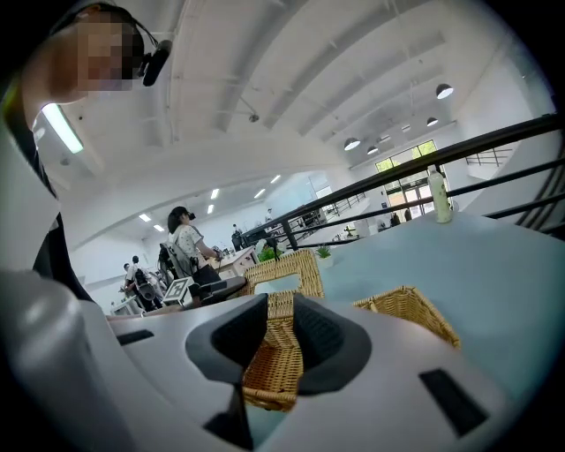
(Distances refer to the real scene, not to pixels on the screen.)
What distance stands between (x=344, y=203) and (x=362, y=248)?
5763mm

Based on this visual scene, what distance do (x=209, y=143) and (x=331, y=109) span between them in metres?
3.523

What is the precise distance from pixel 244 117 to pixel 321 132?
2.968 meters

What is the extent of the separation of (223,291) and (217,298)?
0.020 metres

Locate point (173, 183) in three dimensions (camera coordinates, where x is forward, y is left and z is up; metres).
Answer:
(2.107, 2.078, 0.881)

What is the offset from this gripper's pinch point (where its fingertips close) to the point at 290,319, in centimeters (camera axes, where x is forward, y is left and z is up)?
(8.4, -2.2, -9.2)

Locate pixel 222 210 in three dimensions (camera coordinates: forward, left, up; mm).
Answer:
(5297, 2459, 755)

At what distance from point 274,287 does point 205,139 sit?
3.444 m

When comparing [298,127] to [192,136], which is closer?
[192,136]

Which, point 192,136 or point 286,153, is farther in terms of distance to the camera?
point 286,153

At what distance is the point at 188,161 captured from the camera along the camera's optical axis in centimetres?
227.5

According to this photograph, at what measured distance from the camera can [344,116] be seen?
3.387 m

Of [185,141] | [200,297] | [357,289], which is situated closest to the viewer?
[200,297]

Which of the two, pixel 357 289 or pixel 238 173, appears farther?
pixel 238 173

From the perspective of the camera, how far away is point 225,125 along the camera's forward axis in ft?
8.190

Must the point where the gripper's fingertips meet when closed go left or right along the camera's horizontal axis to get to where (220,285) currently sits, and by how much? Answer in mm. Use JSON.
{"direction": "left", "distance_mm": 119}

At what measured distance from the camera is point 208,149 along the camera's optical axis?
253.2 cm

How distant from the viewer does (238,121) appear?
2.613 m

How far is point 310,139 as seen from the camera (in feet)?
14.606

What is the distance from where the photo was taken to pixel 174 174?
2.116 m

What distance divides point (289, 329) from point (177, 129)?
10.339 feet

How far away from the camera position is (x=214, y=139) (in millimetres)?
2608

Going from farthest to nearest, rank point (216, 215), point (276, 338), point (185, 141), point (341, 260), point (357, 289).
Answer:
1. point (216, 215)
2. point (185, 141)
3. point (341, 260)
4. point (357, 289)
5. point (276, 338)

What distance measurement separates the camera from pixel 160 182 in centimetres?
196.2

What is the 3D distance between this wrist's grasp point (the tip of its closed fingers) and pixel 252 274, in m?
0.201

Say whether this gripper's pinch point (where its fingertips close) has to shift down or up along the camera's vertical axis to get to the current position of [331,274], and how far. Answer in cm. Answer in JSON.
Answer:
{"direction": "down", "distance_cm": 10.2}

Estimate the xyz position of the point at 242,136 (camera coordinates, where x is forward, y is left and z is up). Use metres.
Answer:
(3.020, 1.007, 2.413)
